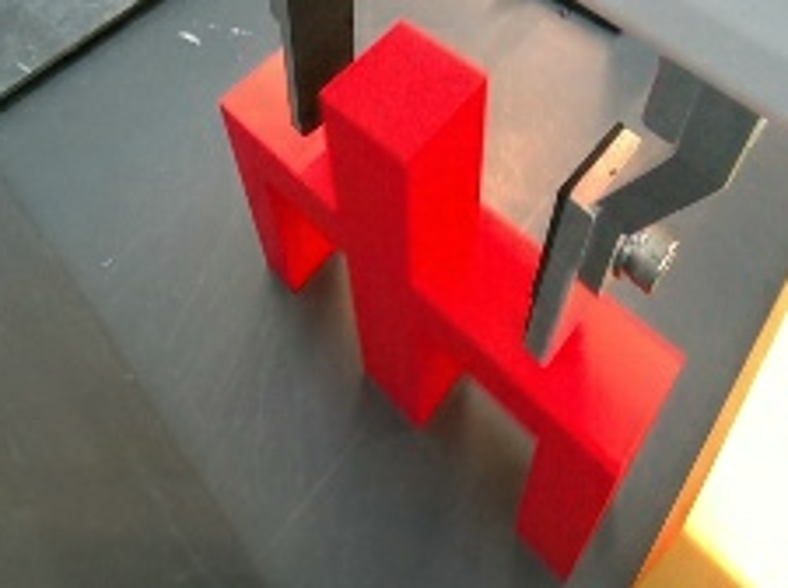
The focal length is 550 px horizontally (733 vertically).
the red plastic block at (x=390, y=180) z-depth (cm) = 13
